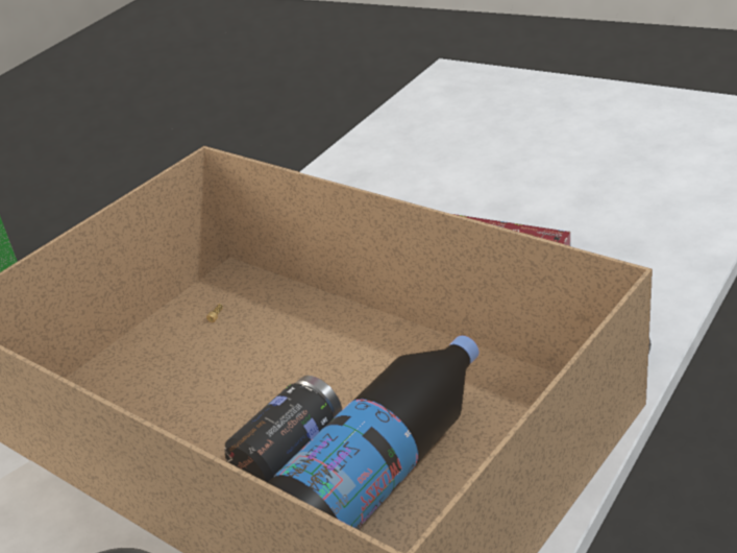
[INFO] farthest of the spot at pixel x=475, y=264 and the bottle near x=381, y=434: The spot at pixel x=475, y=264.
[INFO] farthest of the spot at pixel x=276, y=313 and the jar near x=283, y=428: The spot at pixel x=276, y=313.
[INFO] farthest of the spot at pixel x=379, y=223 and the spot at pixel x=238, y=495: The spot at pixel x=379, y=223.
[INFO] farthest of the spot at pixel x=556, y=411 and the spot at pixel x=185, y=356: The spot at pixel x=185, y=356.
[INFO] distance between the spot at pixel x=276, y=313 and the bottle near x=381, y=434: 0.353 m.
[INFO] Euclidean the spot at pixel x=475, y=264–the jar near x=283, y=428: 0.274 m.
